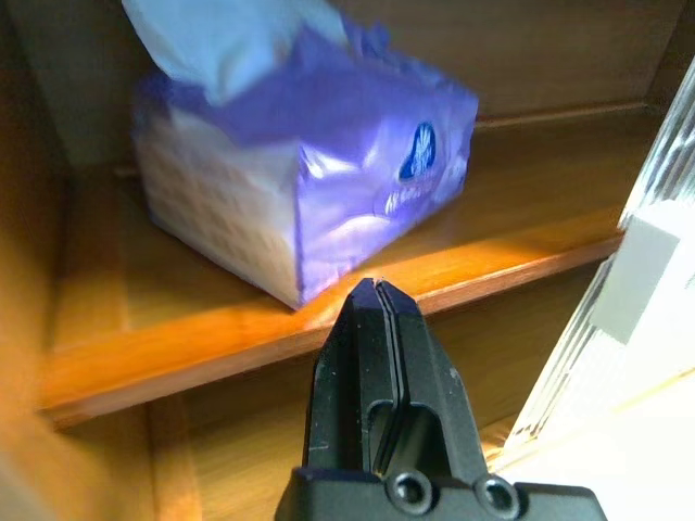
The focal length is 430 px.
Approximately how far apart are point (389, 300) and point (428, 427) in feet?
0.105

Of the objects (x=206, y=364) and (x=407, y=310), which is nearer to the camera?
(x=407, y=310)

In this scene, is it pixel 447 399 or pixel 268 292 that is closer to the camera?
pixel 447 399

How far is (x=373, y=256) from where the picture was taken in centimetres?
20.2

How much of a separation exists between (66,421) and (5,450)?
3.0 cm

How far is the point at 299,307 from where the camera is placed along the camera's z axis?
0.167m

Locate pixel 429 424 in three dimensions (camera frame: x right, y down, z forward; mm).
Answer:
(13, 27, 69)

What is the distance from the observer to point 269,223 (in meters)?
0.151

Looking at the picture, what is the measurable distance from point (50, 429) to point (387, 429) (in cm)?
12.3

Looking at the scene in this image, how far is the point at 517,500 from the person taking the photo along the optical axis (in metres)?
0.061

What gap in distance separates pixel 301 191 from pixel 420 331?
71 mm

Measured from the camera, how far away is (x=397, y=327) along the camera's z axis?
0.085m

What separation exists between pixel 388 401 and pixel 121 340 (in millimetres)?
123

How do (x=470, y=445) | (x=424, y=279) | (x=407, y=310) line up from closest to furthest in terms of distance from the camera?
1. (x=470, y=445)
2. (x=407, y=310)
3. (x=424, y=279)

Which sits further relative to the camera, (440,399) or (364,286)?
(364,286)

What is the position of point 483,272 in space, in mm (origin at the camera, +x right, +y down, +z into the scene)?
(65, 6, 202)

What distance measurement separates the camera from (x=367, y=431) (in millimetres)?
66

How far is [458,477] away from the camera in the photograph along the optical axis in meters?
0.064

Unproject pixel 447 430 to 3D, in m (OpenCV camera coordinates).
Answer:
(0.016, 0.027, 0.067)

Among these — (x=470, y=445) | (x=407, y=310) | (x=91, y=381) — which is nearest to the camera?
(x=470, y=445)

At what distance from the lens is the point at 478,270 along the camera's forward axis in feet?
0.668

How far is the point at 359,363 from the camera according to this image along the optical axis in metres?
0.073

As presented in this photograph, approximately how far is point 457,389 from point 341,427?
0.077ft
